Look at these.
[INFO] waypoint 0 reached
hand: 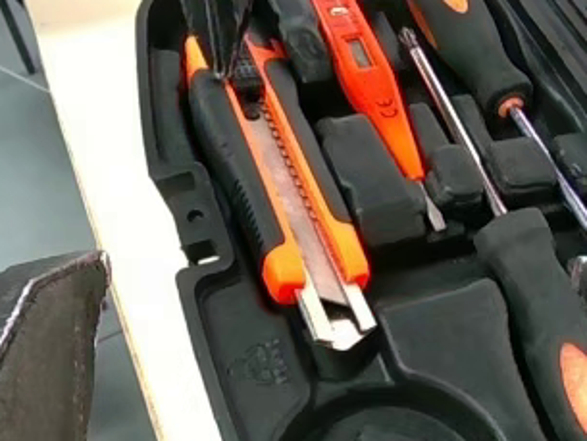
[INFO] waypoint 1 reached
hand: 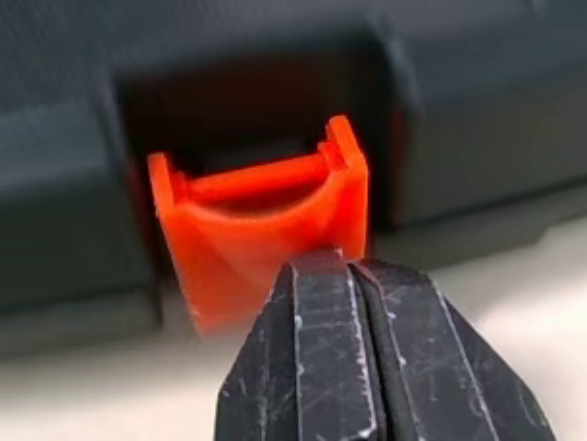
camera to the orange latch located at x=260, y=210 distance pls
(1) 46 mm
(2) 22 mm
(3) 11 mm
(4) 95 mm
(4)
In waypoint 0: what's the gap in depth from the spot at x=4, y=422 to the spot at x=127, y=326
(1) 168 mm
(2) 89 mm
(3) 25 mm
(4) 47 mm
(1)
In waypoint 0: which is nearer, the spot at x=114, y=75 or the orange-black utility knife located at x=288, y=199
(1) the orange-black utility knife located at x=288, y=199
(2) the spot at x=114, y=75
(1)
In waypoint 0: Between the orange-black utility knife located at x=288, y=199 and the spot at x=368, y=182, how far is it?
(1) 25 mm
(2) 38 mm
(1)
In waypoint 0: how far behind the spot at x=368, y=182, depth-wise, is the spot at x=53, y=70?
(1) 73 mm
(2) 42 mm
(1)
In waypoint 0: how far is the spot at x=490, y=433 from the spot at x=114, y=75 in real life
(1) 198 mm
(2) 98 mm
(1)
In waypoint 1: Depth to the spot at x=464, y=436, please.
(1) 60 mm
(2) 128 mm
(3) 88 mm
(1)
